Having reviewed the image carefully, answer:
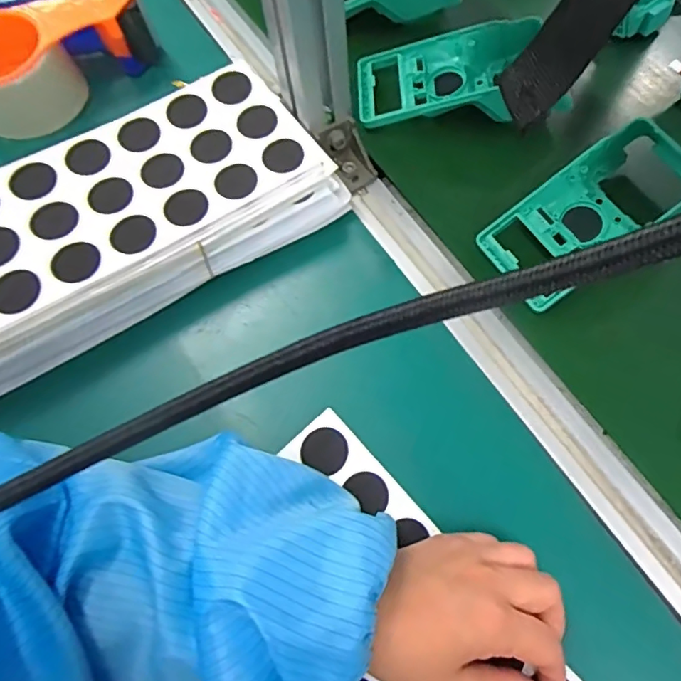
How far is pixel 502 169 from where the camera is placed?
1.477 feet

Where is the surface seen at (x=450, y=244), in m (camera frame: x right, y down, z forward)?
(0.093, -0.080, 0.422)

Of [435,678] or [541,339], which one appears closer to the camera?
[435,678]

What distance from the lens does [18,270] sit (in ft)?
1.170

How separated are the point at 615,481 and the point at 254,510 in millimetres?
231

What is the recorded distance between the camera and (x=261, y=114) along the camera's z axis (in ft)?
1.279

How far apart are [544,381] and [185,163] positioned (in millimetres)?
299

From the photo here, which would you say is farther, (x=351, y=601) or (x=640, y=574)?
(x=640, y=574)

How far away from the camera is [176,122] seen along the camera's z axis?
0.396 metres

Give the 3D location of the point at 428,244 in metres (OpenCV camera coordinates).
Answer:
(0.074, -0.079, 0.417)

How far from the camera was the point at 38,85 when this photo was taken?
1.461ft

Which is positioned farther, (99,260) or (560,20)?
(99,260)

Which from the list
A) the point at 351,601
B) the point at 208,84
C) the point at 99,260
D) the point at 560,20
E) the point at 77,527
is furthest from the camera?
the point at 208,84

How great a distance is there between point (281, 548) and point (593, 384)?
0.823 feet

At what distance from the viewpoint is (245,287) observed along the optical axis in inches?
16.03

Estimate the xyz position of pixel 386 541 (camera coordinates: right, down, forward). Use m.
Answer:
(0.025, 0.097, 0.265)

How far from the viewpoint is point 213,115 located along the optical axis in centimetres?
39.6

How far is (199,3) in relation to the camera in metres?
0.542

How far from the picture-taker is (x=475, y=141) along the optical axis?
0.464 metres

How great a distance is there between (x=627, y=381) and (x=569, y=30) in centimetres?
28.1

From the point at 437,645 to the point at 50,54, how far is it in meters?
0.497

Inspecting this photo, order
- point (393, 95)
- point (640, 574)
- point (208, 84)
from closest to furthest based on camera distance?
point (640, 574)
point (208, 84)
point (393, 95)

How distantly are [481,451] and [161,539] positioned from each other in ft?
0.664
